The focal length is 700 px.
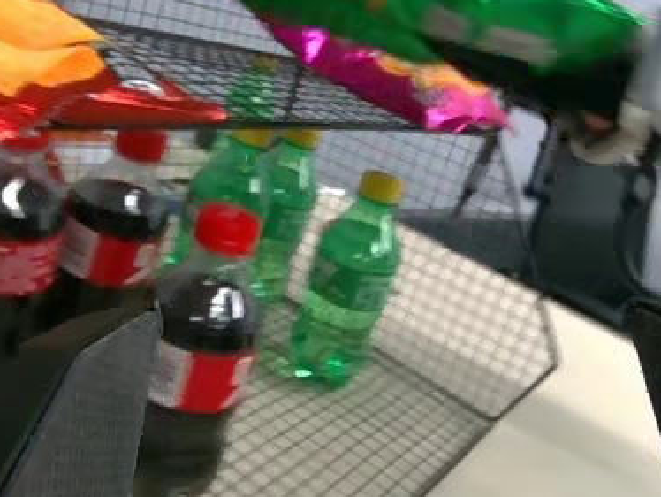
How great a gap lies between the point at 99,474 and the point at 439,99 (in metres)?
0.325

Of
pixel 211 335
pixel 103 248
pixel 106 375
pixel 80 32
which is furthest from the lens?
pixel 103 248

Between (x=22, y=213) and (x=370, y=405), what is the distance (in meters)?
0.267

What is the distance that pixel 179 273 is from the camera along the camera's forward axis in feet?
1.019

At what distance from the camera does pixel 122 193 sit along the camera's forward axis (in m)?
0.373

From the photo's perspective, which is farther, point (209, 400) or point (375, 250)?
point (375, 250)

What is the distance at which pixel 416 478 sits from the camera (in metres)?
0.426

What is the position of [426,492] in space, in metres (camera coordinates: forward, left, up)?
(0.416, -0.058, -0.148)

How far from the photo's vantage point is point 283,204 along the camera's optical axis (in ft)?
1.636

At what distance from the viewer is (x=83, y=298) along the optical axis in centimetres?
38.2

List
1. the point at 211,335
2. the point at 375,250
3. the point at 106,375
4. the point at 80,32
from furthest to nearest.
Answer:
the point at 375,250 > the point at 211,335 > the point at 80,32 > the point at 106,375

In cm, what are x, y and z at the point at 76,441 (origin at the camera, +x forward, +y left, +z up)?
(7.2, 2.6, -2.0)

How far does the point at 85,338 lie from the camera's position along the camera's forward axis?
7.9 cm

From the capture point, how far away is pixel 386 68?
15.16 inches

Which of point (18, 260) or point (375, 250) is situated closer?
point (18, 260)

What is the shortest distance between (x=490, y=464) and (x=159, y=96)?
375 millimetres

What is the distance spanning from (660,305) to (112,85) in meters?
0.133

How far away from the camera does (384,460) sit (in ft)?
1.420

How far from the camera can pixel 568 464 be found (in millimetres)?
498

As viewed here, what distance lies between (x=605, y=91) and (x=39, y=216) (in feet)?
0.877

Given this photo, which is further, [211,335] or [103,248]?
[103,248]

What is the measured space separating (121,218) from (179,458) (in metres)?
0.130

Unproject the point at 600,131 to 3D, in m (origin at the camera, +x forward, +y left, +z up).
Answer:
(0.323, -0.126, 0.054)
